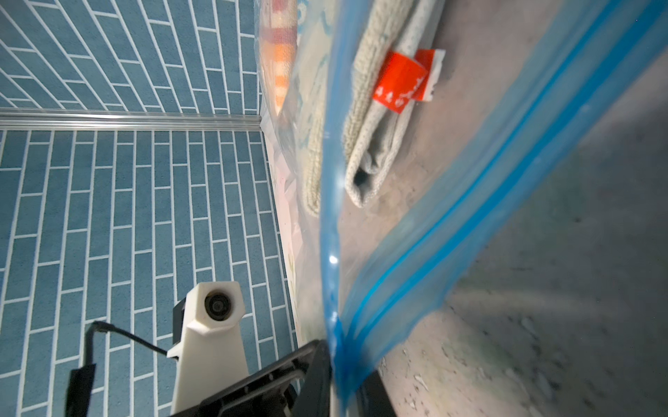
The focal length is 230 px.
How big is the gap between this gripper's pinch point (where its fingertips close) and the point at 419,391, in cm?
6.6

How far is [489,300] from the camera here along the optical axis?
0.274 feet

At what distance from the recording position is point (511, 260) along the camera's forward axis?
0.246 ft

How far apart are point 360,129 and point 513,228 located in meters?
0.06

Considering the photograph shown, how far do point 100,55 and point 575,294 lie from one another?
776 millimetres

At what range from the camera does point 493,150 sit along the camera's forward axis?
0.08 metres

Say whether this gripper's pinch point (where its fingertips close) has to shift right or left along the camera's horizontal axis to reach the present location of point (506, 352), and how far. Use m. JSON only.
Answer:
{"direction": "right", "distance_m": 0.057}

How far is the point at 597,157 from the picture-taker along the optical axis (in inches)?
2.16

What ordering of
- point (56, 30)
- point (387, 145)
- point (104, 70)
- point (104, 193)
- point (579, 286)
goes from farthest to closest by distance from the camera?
1. point (104, 193)
2. point (104, 70)
3. point (56, 30)
4. point (387, 145)
5. point (579, 286)

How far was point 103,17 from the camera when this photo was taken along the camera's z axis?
43.4 centimetres

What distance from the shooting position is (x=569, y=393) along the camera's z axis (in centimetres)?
6.4

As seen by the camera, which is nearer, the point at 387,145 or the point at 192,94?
the point at 387,145

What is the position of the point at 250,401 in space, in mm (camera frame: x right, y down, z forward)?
(-43, 85, 116)

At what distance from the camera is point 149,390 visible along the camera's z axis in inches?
18.85

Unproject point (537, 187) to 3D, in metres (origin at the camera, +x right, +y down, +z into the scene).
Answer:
(0.057, -0.008, 0.066)

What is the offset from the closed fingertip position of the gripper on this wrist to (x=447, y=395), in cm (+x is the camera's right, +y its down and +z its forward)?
(5.0, 2.6, 1.2)

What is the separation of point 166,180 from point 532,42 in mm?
754

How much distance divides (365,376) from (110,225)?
72.5 centimetres

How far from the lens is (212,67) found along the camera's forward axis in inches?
22.49

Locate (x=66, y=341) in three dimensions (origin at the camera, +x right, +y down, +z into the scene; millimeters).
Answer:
(-536, 230, 464)

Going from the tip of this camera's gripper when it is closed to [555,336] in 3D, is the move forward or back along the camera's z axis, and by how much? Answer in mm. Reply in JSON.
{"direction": "back", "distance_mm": 29}

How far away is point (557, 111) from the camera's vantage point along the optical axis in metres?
0.06

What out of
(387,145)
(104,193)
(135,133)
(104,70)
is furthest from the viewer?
(135,133)

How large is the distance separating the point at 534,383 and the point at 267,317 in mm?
592

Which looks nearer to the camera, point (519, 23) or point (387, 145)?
point (519, 23)

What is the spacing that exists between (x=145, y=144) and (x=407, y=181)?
780 millimetres

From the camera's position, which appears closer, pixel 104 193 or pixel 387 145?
pixel 387 145
